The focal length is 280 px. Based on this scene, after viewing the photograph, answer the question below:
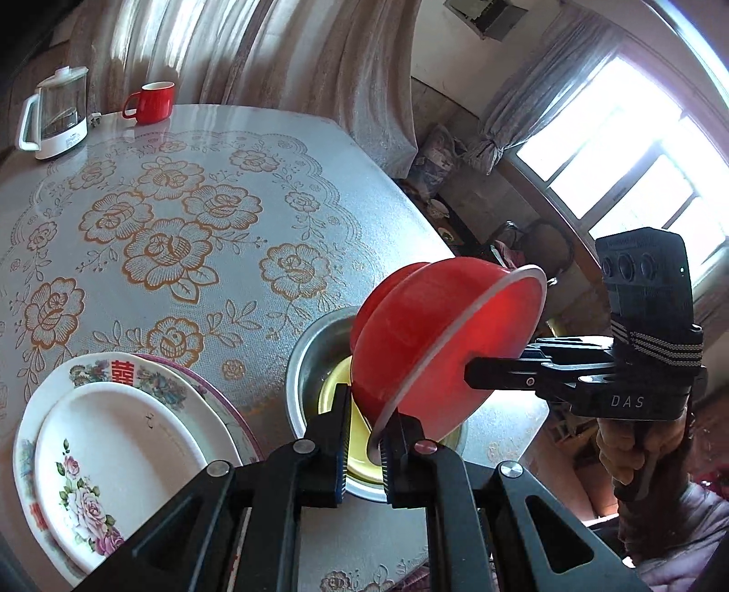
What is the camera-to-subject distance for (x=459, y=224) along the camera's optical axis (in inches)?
94.88

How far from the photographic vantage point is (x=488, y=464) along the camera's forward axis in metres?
0.296

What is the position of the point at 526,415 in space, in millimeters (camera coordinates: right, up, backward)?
(268, -159, -381)

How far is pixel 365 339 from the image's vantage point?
0.111 meters

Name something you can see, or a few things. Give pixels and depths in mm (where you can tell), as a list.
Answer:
- steel bowl [310,364]: 220 mm
- kettle [57,116]
- mug [153,103]
- red bowl [410,328]: 96 mm
- yellow bowl [331,394]

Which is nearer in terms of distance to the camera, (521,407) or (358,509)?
(358,509)

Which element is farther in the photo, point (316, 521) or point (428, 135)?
point (428, 135)

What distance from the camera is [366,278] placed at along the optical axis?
0.376 meters

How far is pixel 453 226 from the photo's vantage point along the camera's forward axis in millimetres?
2460

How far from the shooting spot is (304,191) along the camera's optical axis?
42.8cm

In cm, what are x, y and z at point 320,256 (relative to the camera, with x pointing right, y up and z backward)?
(-5.4, 8.1, -35.9)

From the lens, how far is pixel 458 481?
6.0 centimetres

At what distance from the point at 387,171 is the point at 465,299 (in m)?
2.124

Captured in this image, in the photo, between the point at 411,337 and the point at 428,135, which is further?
the point at 428,135

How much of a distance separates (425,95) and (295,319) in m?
2.580

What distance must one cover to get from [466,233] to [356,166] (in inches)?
82.14

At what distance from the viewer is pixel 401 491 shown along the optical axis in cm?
6.4

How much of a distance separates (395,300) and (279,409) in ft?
0.572
